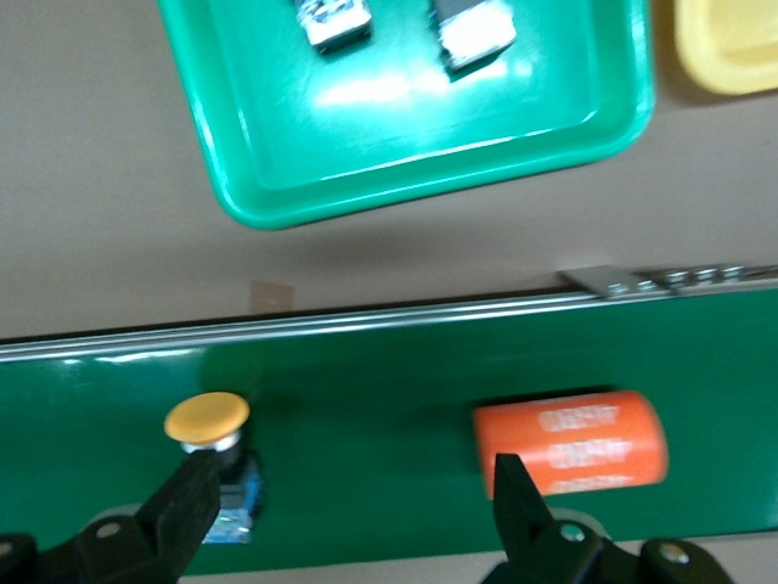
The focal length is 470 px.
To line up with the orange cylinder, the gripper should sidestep right.
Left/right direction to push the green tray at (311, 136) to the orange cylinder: right.
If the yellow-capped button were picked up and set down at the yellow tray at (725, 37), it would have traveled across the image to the right.
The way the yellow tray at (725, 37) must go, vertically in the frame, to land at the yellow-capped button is down.
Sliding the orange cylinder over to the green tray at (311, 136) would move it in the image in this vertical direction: up.
